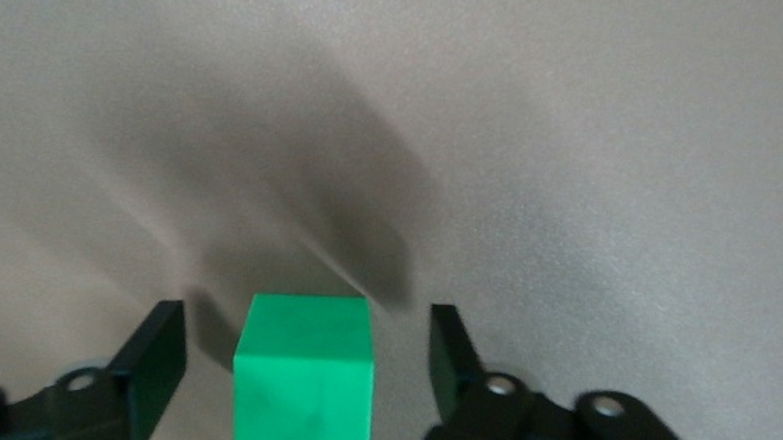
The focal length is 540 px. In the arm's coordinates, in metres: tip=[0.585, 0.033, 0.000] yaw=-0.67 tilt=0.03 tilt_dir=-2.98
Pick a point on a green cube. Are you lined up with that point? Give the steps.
Green cube: pixel (305, 380)
Where the gripper would land: (307, 347)
Offset right in the image ≈ 0.004 m
Offset up in the image ≈ 0.013 m (measured parallel to the ground, though from here the point appears below the landing spot)
Image right, in the arm's axes = (cos(yaw), sin(yaw)) = (cos(-0.67), sin(-0.67)) = (0.784, -0.621)
Image up, in the arm's axes = (-sin(yaw), cos(yaw)) = (0.621, 0.784)
Move = offset right × image right + offset up × image up = 0.004 × (0.784, -0.621) + 0.013 × (0.621, 0.784) = (0.011, 0.008) m
Target = tip + move = (0.585, 0.033) + (0.011, 0.008) = (0.596, 0.041) m
Length of the move = √(0.011² + 0.008²) = 0.014 m
Lined up (within 0.02 m)? 0.014 < 0.02, so yes
